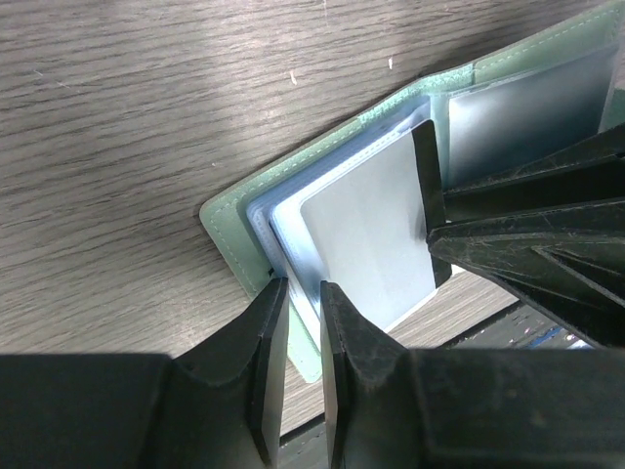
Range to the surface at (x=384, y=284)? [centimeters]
Around 16.4 centimeters.

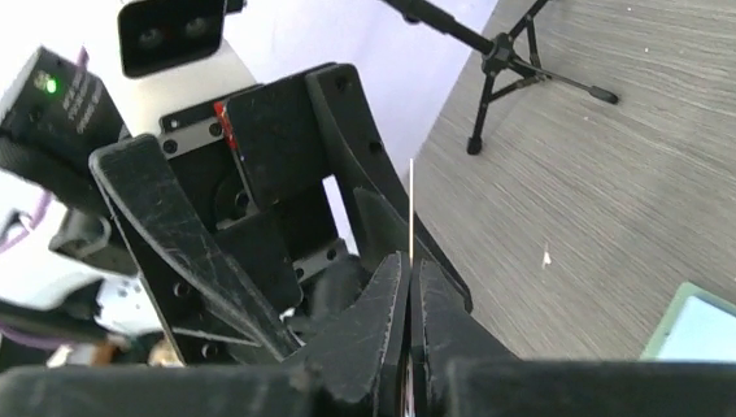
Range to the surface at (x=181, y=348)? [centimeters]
Around 23.2 centimeters.

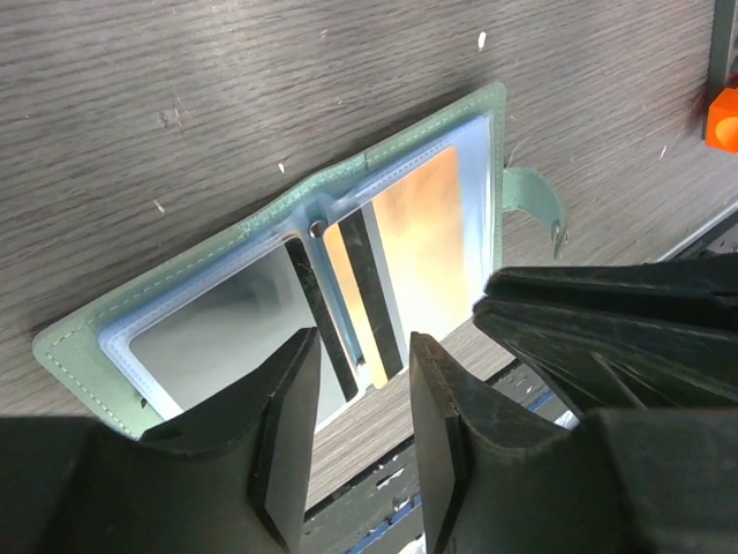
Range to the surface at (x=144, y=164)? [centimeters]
Around 11.8 centimeters.

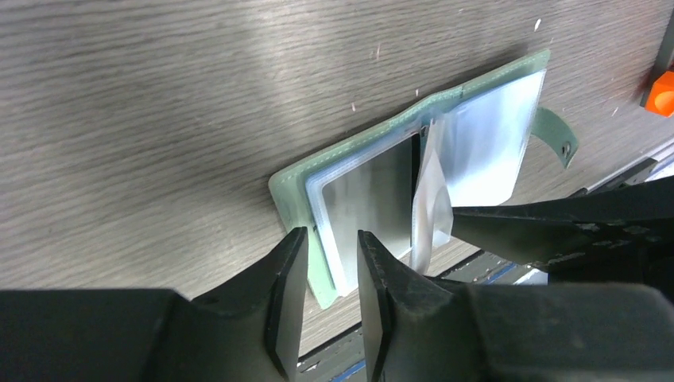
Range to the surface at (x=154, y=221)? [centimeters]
Around 12.2 centimeters.

